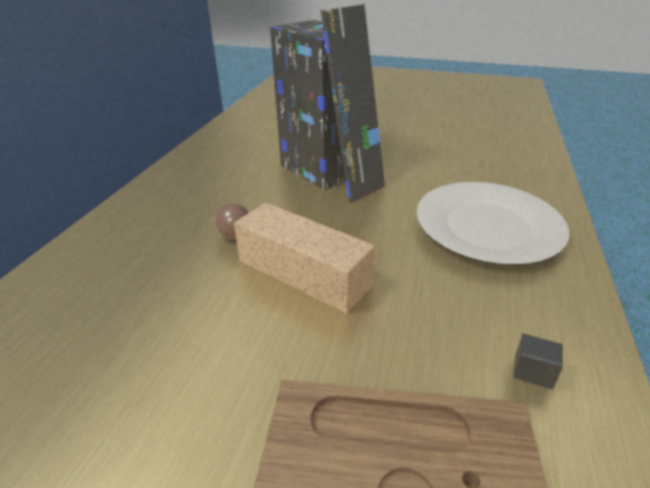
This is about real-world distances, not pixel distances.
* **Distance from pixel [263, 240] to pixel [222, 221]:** 7 cm
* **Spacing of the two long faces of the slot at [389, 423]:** 3 cm
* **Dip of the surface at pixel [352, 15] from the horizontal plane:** 77 deg
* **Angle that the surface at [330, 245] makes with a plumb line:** 90 deg
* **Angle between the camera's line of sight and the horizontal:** 37 deg
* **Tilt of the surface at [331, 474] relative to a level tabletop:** 0 deg
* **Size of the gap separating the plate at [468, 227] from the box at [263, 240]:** 9 cm
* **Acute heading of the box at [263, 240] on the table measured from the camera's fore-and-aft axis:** 54 deg
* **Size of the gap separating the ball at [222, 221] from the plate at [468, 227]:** 19 cm
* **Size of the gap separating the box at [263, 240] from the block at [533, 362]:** 14 cm
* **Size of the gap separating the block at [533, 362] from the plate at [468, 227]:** 10 cm
